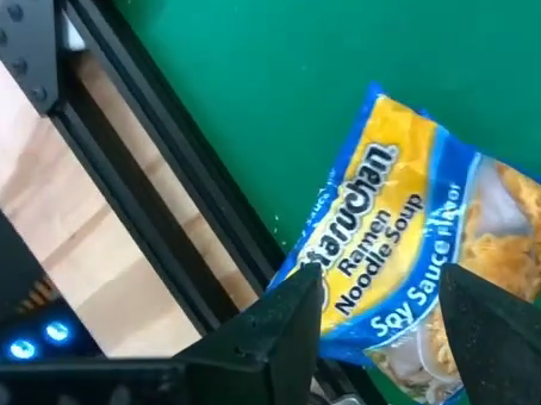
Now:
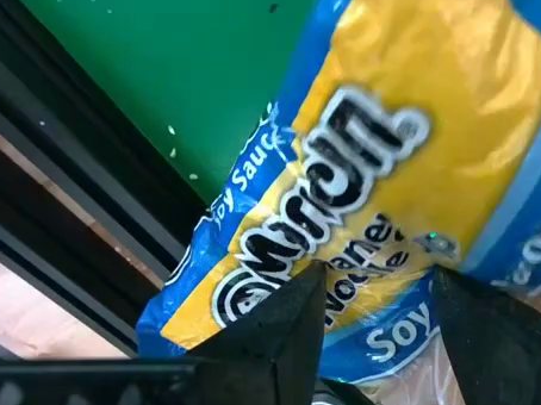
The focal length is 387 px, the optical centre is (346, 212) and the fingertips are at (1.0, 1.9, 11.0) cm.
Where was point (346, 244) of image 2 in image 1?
[360, 239]
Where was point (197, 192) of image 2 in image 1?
[276, 241]
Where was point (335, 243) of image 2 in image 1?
[353, 241]
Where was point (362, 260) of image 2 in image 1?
[367, 250]
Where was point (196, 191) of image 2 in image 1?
[276, 240]
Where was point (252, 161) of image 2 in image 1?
[314, 210]
